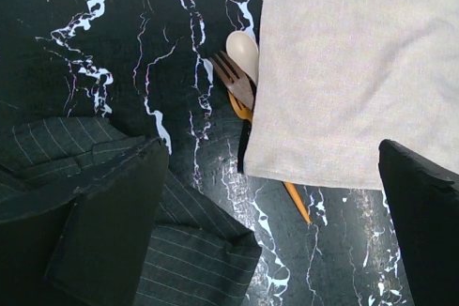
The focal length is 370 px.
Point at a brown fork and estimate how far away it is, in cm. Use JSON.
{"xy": [232, 74], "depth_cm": 38.1}
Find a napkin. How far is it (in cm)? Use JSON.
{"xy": [413, 25], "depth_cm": 48.0}
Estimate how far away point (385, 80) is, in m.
0.455
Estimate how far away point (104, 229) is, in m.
0.094
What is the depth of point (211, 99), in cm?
38.3
